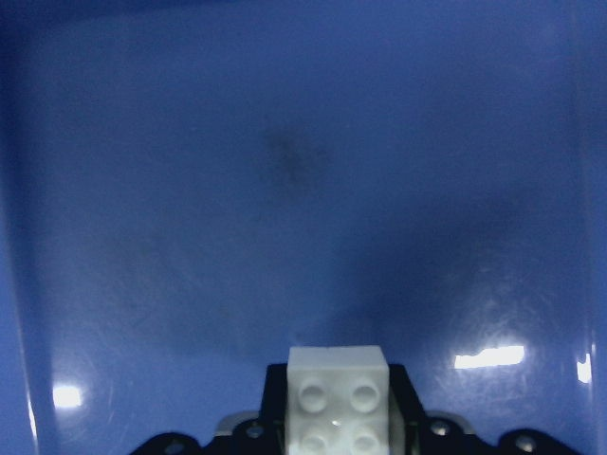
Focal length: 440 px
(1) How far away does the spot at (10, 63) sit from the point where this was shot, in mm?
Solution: 171 mm
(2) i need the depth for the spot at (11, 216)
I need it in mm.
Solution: 172 mm
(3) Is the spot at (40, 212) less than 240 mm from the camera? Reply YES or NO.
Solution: YES
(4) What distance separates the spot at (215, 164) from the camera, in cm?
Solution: 17.1 cm
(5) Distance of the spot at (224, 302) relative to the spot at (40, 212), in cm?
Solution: 8.1 cm
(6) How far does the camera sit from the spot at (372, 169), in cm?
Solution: 16.8 cm
